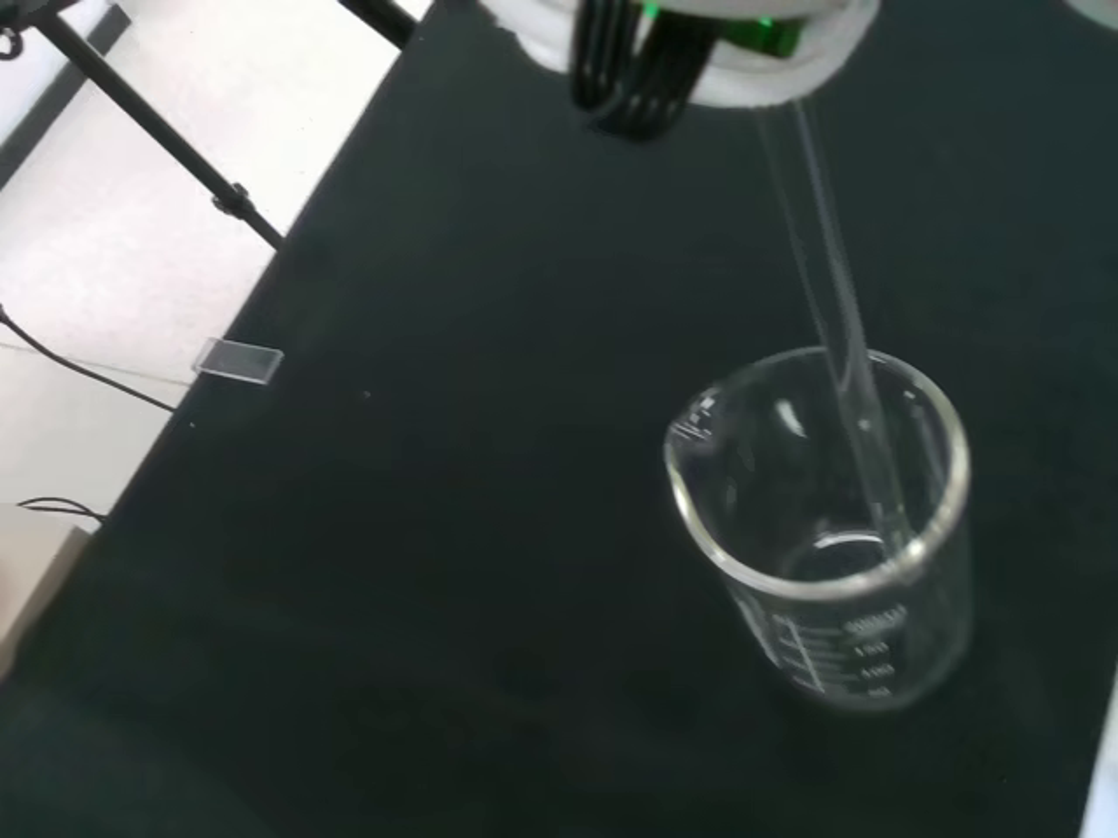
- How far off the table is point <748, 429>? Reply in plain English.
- Point <748, 429> is 8.1 cm above the table.
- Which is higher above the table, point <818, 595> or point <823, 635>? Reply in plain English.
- The one that's higher is point <818, 595>.
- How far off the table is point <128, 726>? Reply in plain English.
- Relative to the table, the height of point <128, 726> is 0.0 cm.
